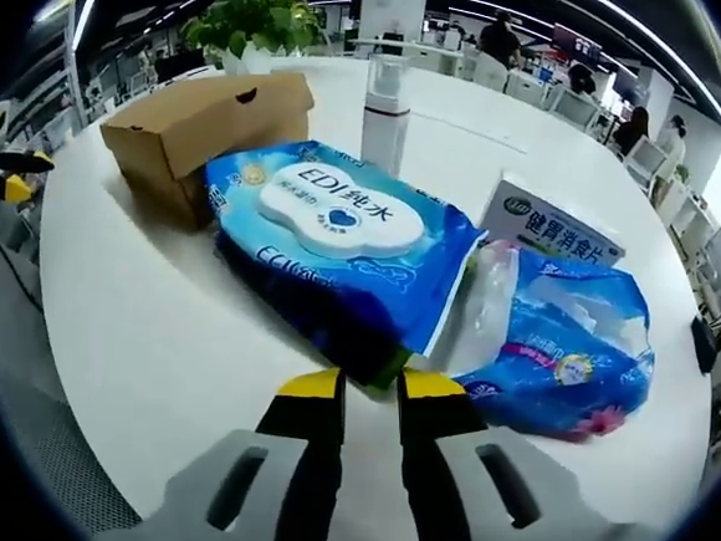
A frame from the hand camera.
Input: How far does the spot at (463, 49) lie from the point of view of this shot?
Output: The spot at (463, 49) sits 327.6 centimeters from the camera.
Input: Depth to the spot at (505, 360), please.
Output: The picture puts the spot at (505, 360) at a depth of 9.8 centimeters.
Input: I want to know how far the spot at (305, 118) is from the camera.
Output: The spot at (305, 118) is at a depth of 23.5 centimeters.
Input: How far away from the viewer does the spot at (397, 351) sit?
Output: The picture puts the spot at (397, 351) at a depth of 11.5 centimeters.
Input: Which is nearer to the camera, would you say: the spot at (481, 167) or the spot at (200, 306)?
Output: Depth-wise, of the spot at (481, 167) and the spot at (200, 306), the nearer is the spot at (200, 306).
